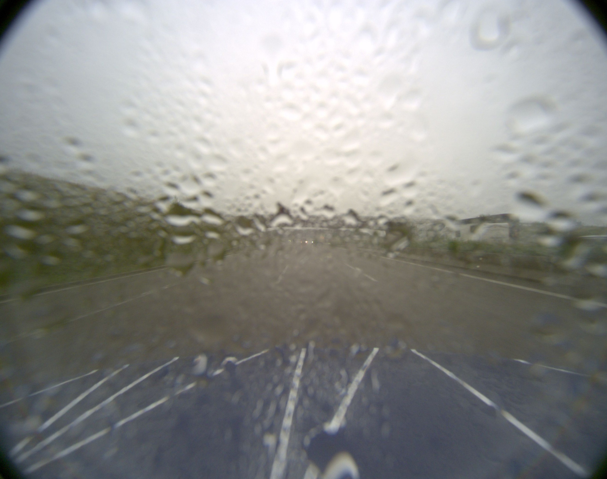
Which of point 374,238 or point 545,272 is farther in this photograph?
point 374,238

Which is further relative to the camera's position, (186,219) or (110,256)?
(186,219)

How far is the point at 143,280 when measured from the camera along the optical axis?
9899 mm

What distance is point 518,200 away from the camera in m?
19.1

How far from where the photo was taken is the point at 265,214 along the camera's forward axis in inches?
2708

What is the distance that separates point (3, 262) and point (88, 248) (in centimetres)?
459

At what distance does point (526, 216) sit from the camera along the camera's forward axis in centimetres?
1901

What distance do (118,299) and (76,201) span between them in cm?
2051

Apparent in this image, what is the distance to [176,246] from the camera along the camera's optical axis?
24.1 meters

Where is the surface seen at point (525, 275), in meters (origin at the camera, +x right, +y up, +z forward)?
(7.46, -1.15, 7.20)

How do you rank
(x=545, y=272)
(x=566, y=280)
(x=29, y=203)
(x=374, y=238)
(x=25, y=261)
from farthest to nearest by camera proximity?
(x=374, y=238) > (x=29, y=203) > (x=25, y=261) > (x=545, y=272) > (x=566, y=280)

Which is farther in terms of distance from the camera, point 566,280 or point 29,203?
point 29,203

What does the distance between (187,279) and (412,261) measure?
13543 millimetres

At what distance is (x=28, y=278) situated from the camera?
10.0m

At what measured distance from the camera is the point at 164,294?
23.3ft

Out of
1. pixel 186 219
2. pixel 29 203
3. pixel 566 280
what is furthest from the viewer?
pixel 186 219

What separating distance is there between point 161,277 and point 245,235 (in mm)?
53530

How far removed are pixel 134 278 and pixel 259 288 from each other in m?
7.20

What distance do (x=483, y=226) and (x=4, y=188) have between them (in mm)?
36048

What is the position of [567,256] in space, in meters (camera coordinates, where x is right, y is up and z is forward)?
(7.94, -0.45, 6.43)

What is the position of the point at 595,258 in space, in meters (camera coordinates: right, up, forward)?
(8.04, -0.45, 5.90)

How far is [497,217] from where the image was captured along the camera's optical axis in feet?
66.2

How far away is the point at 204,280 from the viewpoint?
9348mm
